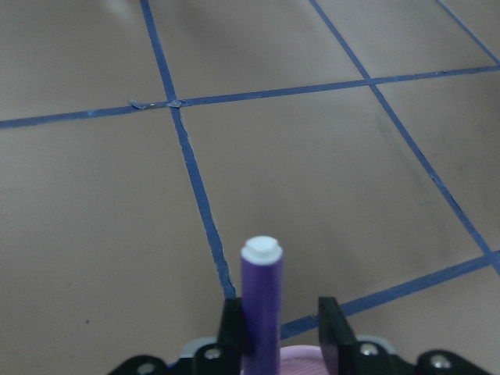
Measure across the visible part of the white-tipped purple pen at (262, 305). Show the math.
Real span ≈ 1.5 cm
Endpoints: (242, 305), (280, 305)
Span in the image = 280 - 242 = 38 px
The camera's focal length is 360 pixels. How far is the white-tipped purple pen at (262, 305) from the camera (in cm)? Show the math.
Distance from the camera = focal length · real span / span in the image = 360 · 1.5 / 38 = 14.2 cm
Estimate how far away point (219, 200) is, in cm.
31.9
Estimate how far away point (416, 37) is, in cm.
52.2
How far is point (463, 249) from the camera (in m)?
0.34
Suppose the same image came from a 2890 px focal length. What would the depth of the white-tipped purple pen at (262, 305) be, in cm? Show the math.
Distance from the camera = focal length · real span / span in the image = 2890 · 1.5 / 38 = 114.1 cm
